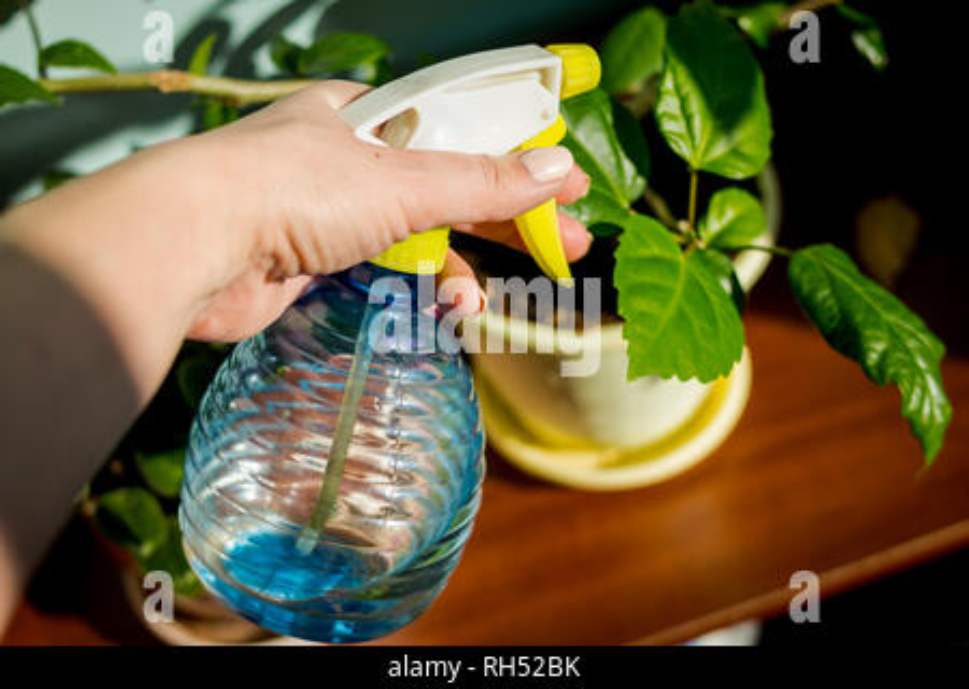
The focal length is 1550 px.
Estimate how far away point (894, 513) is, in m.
0.633
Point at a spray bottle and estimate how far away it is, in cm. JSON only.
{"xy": [369, 390], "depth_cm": 54.1}
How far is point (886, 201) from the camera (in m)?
0.705
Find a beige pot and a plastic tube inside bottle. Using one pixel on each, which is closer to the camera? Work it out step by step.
Beige pot: pixel (608, 384), depth ~ 58.0 cm
Plastic tube inside bottle: pixel (341, 436), depth ~ 51.6 cm
Compare the depths: 51.6 < 58.0
Closer to the camera: plastic tube inside bottle
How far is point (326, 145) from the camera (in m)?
0.458
